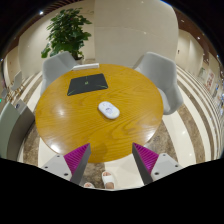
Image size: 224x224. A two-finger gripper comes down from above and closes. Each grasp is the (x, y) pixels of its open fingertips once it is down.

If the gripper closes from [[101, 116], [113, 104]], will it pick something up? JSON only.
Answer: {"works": true}

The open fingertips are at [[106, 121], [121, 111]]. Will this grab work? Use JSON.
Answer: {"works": true}

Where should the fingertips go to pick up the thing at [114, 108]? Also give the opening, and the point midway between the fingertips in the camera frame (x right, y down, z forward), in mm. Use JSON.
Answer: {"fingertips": [[99, 116], [116, 106]], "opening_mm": 90, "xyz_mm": [-16, -3, 384]}

